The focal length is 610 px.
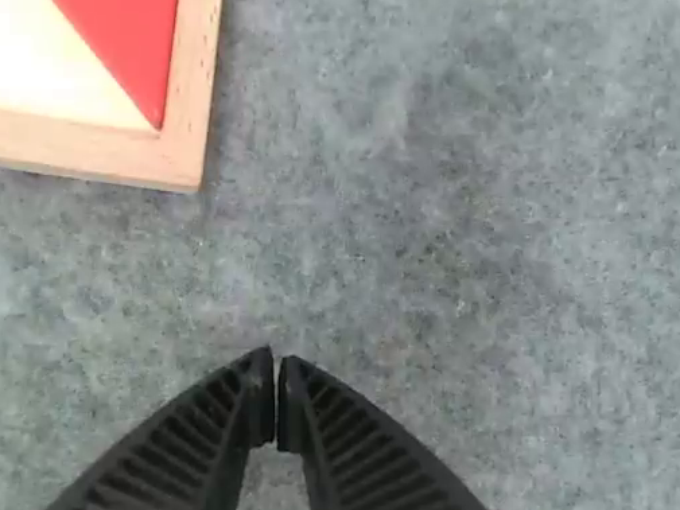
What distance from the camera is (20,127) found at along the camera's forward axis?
4.88 inches

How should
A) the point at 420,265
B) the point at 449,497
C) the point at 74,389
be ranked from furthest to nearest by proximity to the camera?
the point at 420,265
the point at 74,389
the point at 449,497

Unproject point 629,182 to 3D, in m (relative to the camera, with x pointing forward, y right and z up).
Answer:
(0.174, 0.081, 0.020)

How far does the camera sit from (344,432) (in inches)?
4.15

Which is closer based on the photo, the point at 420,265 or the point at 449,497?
the point at 449,497

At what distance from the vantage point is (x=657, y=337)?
0.563ft

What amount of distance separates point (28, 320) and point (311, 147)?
7.4cm

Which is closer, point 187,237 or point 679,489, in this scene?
point 187,237

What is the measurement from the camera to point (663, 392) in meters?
0.170

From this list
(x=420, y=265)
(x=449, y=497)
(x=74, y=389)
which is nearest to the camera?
(x=449, y=497)

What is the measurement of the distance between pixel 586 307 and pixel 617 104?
5.9cm

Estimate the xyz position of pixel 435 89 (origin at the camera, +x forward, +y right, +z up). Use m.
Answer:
(0.159, 0.025, 0.043)

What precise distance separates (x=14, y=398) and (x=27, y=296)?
21 mm

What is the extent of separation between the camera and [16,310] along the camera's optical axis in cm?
12.5

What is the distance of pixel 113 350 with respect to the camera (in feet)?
0.426

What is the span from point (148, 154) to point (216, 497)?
7.4 centimetres

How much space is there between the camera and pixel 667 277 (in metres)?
0.174

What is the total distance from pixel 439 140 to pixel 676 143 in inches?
2.95

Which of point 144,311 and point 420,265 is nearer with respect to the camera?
point 144,311

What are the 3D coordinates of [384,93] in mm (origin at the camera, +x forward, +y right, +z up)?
(155, 11, 41)

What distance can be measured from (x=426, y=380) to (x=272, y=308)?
43 mm

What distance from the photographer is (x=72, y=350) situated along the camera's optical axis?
5.02 inches

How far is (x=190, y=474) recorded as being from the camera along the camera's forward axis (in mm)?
91
